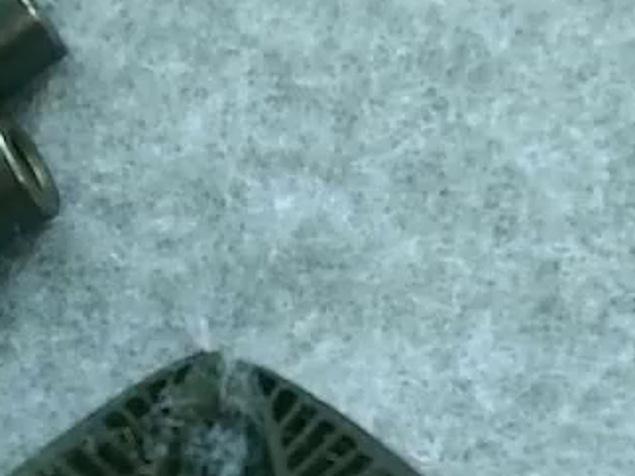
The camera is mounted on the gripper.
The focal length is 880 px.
Operator: Estimate the distance between the camera and point (272,61).
Robot: Close to 14.3 centimeters.
Operator: need distance point (630,264) to point (293,307)
Robot: About 5.2 centimeters apart.
Operator: Please estimate how far point (272,61) lies from point (337,36).
Robot: Close to 1.1 centimeters.
